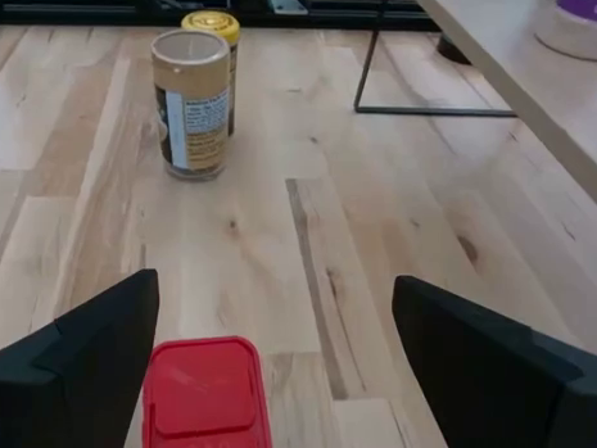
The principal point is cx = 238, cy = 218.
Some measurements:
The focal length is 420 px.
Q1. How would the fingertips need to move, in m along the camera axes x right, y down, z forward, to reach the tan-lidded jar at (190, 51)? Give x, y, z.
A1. -0.046, -0.144, 0.199

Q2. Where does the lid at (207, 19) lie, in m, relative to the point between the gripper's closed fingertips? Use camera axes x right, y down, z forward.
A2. -0.036, -0.185, 0.234

